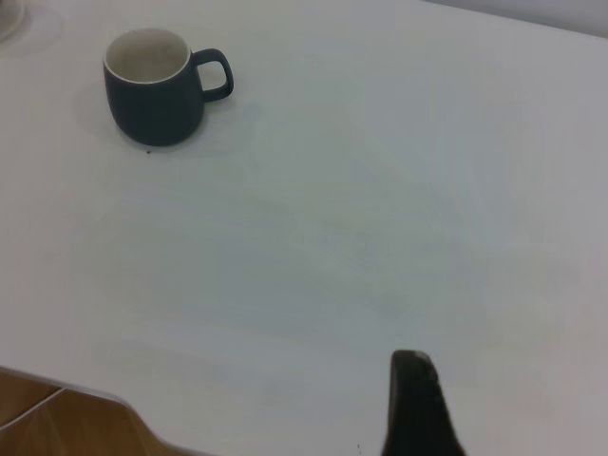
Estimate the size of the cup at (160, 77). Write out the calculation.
Physical span ≈ 10.5 cm
Endpoints: (117, 123), (189, 49)
Span in the image = √((189 - 117)² + (123 - 49)²) = 103 px
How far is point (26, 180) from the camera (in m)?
0.567
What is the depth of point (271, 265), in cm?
52.9
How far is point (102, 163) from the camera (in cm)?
58.1
